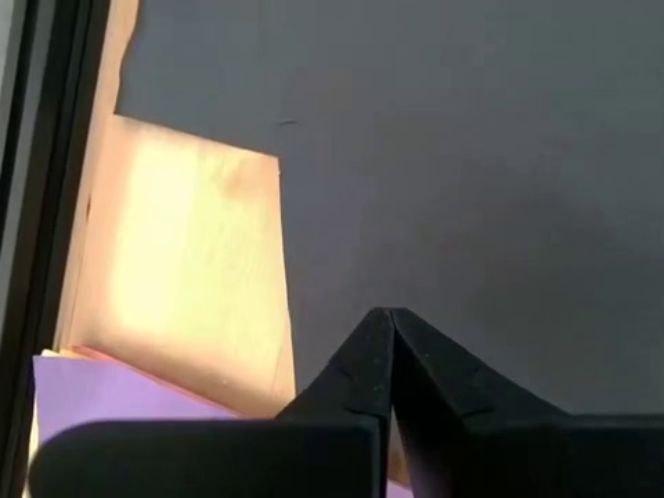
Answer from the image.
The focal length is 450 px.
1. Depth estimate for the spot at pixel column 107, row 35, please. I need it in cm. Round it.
15 cm or so.
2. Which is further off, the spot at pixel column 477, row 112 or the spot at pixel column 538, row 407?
That's the spot at pixel column 477, row 112.
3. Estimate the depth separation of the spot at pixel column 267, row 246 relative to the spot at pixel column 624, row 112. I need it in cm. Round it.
4 cm more distance.
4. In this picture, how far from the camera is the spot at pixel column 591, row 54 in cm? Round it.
10 cm from the camera.
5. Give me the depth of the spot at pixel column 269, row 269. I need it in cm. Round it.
It's roughly 13 cm from the lens.
